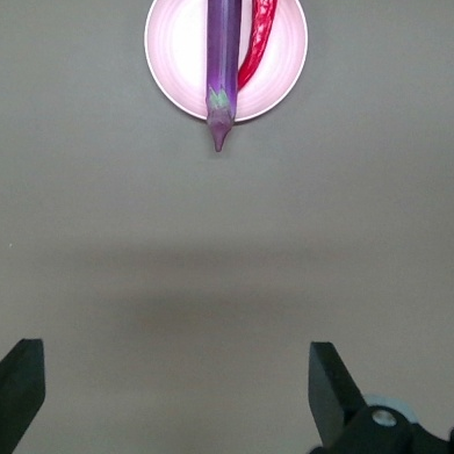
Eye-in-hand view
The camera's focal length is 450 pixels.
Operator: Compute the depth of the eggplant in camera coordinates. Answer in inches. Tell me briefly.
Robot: Estimated at 20 inches.
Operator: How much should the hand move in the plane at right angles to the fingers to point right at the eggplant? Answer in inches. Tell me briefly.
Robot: 1 inch right and 8 inches up, then it's aligned.
